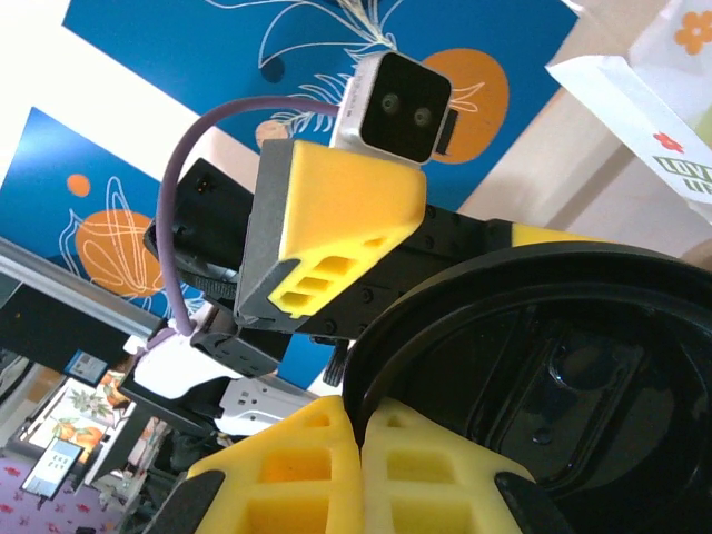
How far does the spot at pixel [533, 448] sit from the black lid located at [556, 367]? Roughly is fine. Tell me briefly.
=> Roughly 20 millimeters in a straight line.
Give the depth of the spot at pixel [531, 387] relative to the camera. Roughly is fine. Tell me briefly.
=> 92 millimeters from the camera.
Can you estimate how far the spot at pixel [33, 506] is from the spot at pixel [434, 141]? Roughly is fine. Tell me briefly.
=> approx 3963 millimeters
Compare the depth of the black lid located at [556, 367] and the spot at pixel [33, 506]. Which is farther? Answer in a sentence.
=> The spot at pixel [33, 506] sits farther back.
